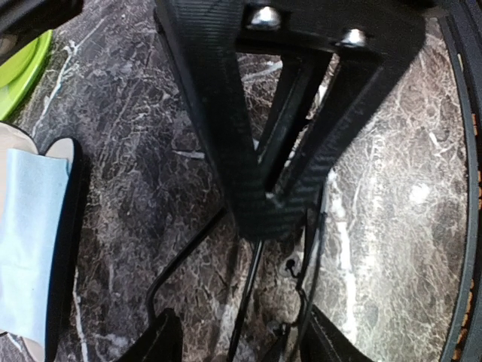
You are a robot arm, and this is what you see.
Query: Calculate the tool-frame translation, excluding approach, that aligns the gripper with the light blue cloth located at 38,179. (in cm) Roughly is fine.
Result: Left by 14cm, up by 3cm.
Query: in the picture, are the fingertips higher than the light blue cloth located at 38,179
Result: No.
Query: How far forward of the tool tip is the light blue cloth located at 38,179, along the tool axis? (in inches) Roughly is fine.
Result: Approx. 3in.
